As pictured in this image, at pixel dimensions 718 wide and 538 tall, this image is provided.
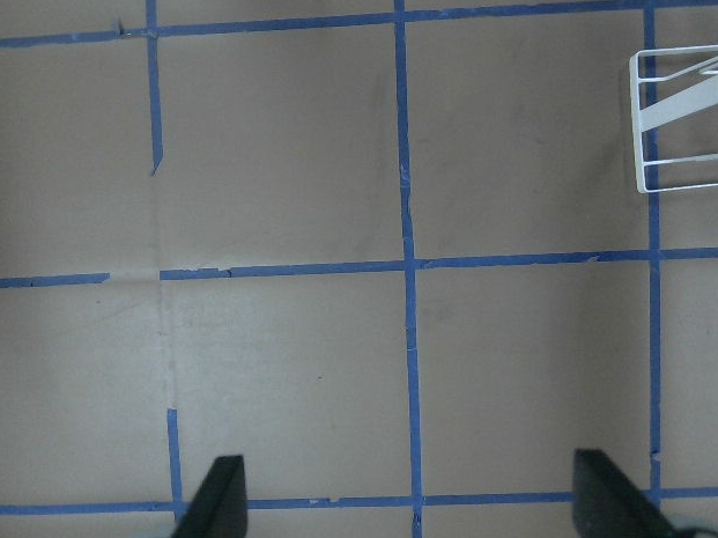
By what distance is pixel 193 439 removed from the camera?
0.551 meters

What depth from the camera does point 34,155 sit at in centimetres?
54.3

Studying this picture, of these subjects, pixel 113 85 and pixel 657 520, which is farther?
pixel 113 85

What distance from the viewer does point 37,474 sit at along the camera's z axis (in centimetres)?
56.1

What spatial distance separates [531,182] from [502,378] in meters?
0.195

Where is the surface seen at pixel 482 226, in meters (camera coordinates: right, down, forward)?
(0.121, -0.042, 0.524)

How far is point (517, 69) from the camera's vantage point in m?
0.514

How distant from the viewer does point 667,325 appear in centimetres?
52.0

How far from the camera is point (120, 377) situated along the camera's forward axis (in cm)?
55.1

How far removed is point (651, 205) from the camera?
51.5 cm

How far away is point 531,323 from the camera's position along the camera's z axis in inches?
20.75

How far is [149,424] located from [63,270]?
0.589ft

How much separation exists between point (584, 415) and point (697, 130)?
29.6 cm

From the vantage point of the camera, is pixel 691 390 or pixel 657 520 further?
pixel 691 390

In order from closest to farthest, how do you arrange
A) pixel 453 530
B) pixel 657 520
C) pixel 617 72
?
pixel 657 520 < pixel 617 72 < pixel 453 530

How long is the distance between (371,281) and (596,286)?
0.718ft

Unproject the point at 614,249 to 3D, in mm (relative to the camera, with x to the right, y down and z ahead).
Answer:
(248, -19, 519)

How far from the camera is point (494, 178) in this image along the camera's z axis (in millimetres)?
521

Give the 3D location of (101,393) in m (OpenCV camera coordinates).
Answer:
(-0.264, 0.128, 0.553)

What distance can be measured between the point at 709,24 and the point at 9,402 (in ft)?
2.585

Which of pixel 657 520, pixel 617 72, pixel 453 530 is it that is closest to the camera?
pixel 657 520

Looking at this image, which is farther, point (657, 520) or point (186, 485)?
point (186, 485)

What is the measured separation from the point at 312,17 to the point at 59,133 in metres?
0.277
